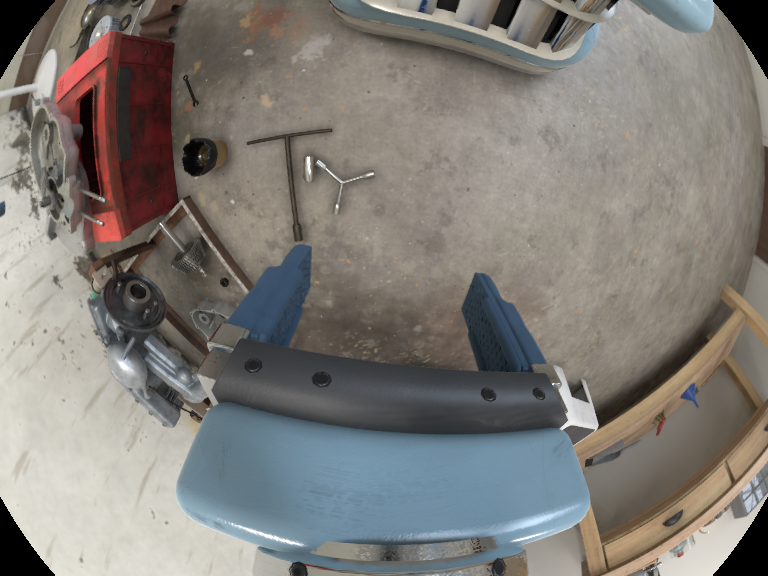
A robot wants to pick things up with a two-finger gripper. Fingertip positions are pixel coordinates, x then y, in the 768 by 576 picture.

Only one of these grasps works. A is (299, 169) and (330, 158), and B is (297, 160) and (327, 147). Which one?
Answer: A

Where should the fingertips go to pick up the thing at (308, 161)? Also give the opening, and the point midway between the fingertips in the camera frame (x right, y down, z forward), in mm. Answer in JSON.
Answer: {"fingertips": [[329, 184], [349, 170]], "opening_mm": 48, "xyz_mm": [-86, -212, 471]}

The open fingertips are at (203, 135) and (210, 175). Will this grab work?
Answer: Yes

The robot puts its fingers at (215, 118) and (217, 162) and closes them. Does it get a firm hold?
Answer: No

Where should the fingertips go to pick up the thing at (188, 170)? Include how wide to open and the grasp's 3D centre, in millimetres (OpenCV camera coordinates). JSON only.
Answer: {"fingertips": [[209, 133], [213, 174]], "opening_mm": 90, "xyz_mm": [-355, -274, 410]}

